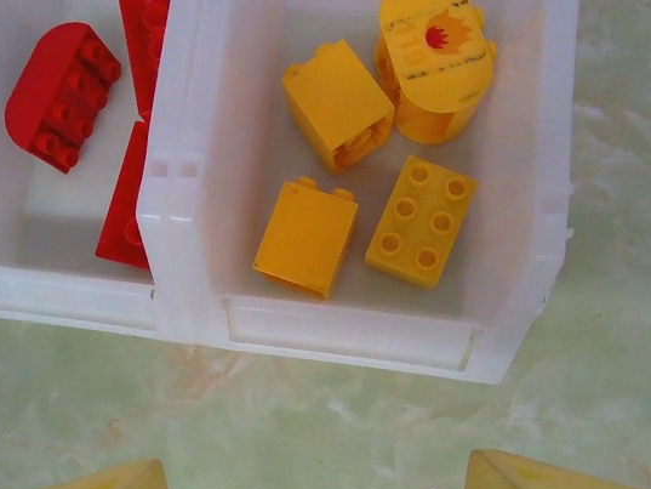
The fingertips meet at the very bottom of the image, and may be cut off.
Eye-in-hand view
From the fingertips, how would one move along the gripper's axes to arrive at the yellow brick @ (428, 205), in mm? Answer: About 50 mm to the right, 22 mm up and 127 mm forward.
